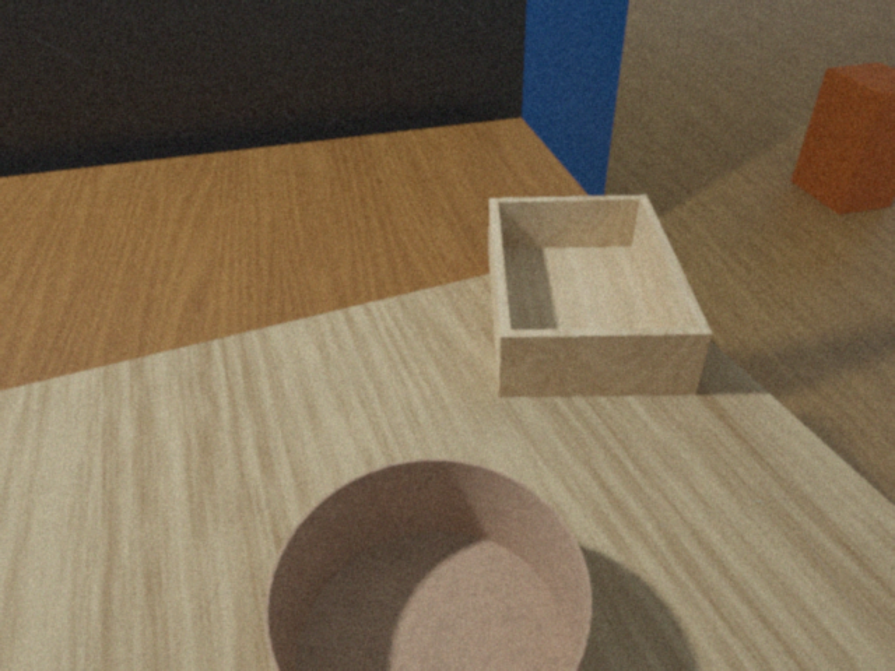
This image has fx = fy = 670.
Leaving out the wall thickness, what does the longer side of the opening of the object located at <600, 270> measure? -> roughly 12.9 centimeters
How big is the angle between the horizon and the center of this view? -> roughly 39°
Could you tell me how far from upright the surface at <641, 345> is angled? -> roughly 0°
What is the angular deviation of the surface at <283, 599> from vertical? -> roughly 0°
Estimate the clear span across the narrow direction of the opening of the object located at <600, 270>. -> roughly 8.8 centimeters
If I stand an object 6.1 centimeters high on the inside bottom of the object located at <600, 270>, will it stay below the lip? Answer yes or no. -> no
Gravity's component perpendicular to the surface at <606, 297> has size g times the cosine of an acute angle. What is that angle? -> roughly 0°
